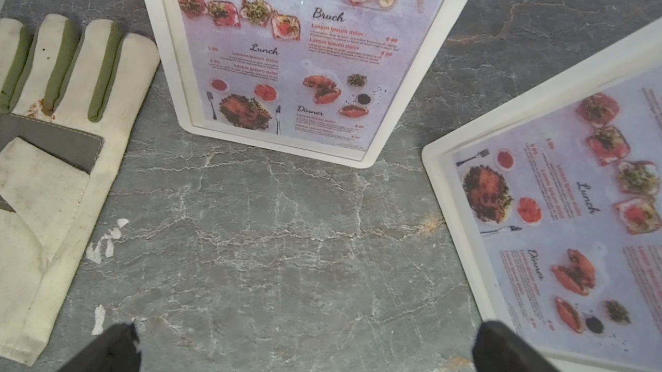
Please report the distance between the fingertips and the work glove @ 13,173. Around 29.7 centimetres
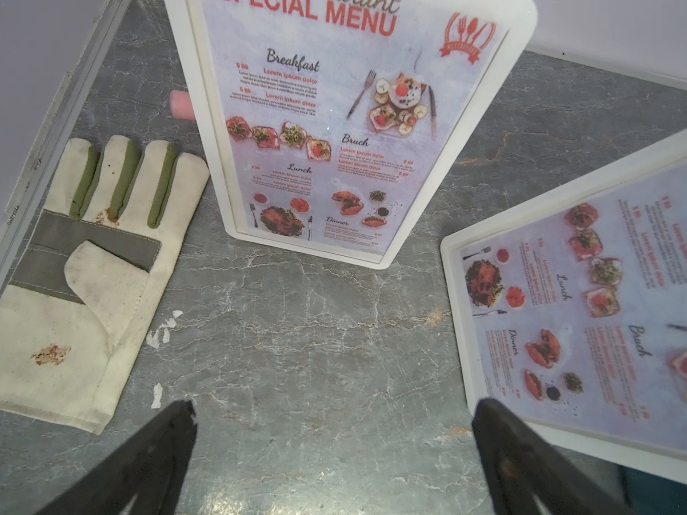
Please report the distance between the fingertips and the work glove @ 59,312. Around 30.0 centimetres
